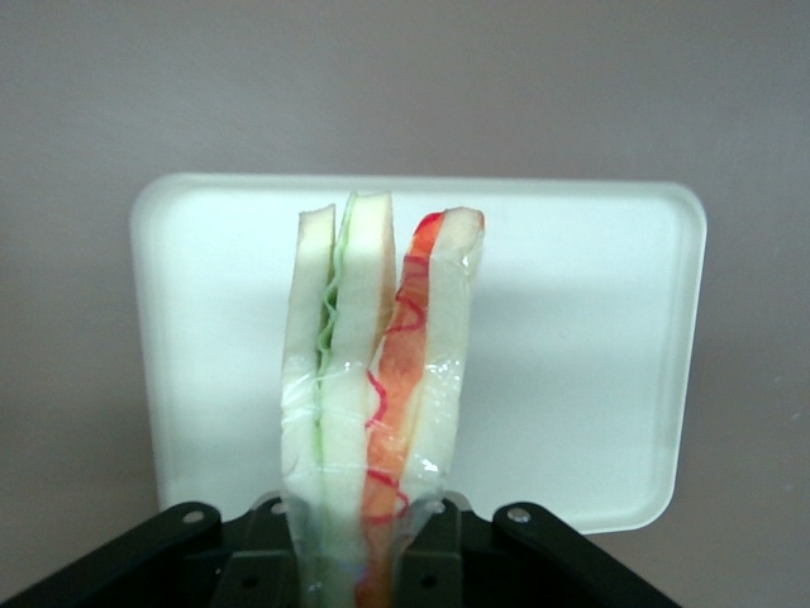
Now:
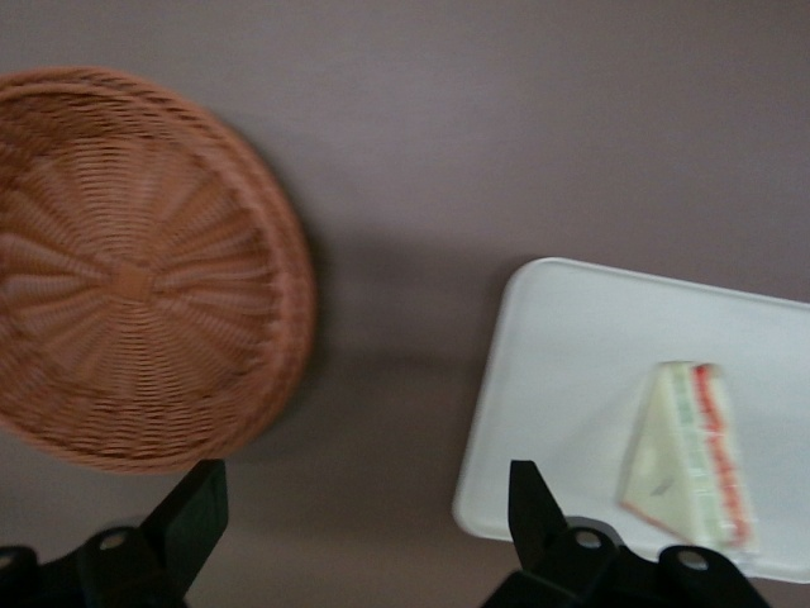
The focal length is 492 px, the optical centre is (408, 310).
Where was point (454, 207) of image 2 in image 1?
[31, 132]
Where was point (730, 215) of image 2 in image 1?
[404, 88]
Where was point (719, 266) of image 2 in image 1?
[411, 155]
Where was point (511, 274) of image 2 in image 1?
[143, 211]
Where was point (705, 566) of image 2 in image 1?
on the gripper
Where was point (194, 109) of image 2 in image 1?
out of view
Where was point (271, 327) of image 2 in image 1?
out of view
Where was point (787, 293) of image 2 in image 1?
[505, 175]
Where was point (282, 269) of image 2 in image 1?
out of view
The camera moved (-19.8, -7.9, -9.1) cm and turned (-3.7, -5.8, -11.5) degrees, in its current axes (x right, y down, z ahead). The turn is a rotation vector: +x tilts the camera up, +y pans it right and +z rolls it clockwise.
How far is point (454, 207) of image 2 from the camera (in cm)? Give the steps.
In image 1: (31, 132)
Lens distortion: small
With the camera's turn undone = (31, 132) rotated by (3.7, 5.8, 11.5) degrees = (138, 43)
Parallax in x = 138 - 454 = -316 px
Pixels from centre = 138 - 408 = -270 px
Depth = (focal length · move right - pixels from centre · move ahead) / parallax = (492 · (-19.8) - (-270) · (-9.1)) / (-316) = (-9741.6 - 2457) / (-316) = -12198.6 / (-316) = 38.6 cm
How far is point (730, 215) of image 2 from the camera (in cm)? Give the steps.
In image 1: (404, 88)
Lens distortion: small
With the camera's turn undone = (404, 88) rotated by (3.7, 5.8, 11.5) degrees = (504, 55)
Parallax in x = 504 - 730 = -226 px
Pixels from centre = 504 - 408 = 96 px
Depth = (focal length · move right - pixels from centre · move ahead) / parallax = (492 · (-19.8) - 96 · (-9.1)) / (-226) = (-9741.6 - (-873.6)) / (-226) = -8868 / (-226) = 39.2 cm
